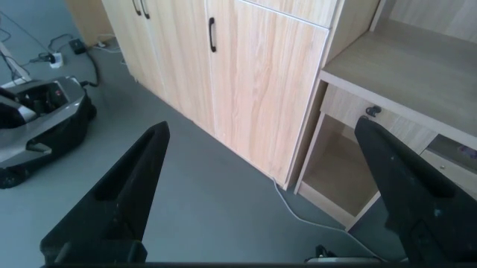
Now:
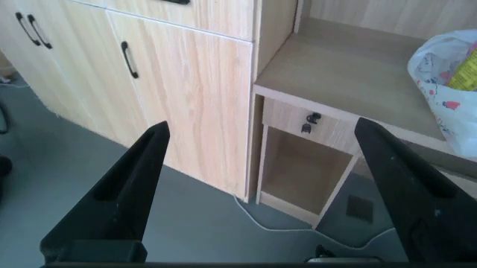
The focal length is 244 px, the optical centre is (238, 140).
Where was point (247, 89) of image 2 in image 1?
[313, 74]
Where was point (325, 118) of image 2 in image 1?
[385, 113]
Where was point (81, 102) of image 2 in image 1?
[159, 70]
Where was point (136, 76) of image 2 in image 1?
[214, 50]
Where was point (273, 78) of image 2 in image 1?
[342, 68]
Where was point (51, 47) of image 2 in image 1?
[149, 17]
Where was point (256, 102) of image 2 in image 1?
[319, 88]
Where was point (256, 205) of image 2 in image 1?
[293, 194]
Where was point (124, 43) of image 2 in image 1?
[211, 19]
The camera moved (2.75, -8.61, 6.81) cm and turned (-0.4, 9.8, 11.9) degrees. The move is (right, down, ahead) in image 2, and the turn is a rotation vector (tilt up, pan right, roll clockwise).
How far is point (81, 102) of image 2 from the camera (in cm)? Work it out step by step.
Same point in image 1: (159, 70)
Lens distortion: small
Without the rotation = (159, 70) rotated by (0.4, -9.8, -11.9) degrees = (95, 86)
Shift in y = 86 - 102 = -16 px
Pixels from centre = 86 - 140 = -54 px
Depth = (focal length * move down - pixels from centre * move ahead) / shift = (244 * (-8.61) - (-54) * 6.81) / (-16) = (-2100.84 - (-367.74)) / (-16) = -1733.1 / (-16) = 108.3 cm
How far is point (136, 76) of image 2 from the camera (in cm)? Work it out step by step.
Same point in image 1: (214, 50)
Lens distortion: small
Without the rotation = (214, 50) rotated by (0.4, -9.8, -11.9) degrees = (152, 56)
Shift in y = 56 - 76 = -20 px
Pixels from centre = 56 - 140 = -84 px
Depth = (focal length * move down - pixels from centre * move ahead) / shift = (244 * (-8.61) - (-84) * 6.81) / (-20) = (-2100.84 - (-572.04)) / (-20) = -1528.8 / (-20) = 76.4 cm
